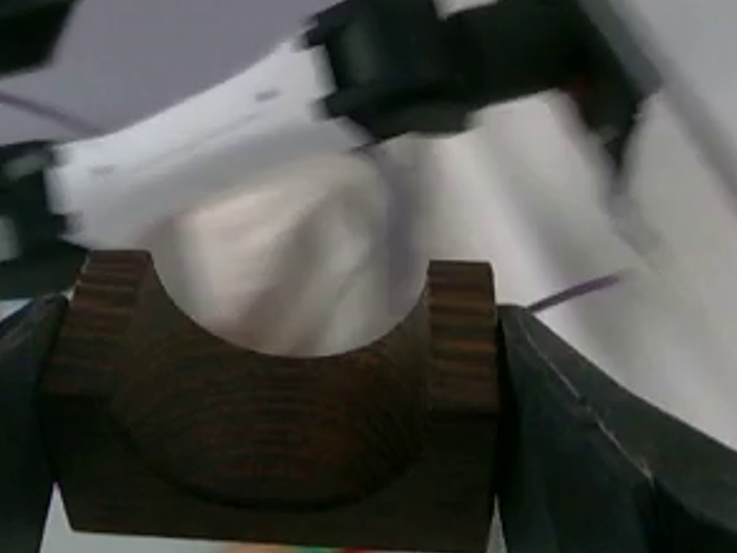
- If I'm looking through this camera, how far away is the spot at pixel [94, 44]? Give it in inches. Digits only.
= 34.3
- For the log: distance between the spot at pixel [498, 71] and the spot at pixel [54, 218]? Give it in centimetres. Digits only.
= 28.7
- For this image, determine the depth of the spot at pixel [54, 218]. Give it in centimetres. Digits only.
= 61.1
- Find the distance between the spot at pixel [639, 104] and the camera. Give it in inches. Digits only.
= 20.5
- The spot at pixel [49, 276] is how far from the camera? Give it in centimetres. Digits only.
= 64.1
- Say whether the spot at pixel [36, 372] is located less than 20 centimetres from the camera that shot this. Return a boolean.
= True
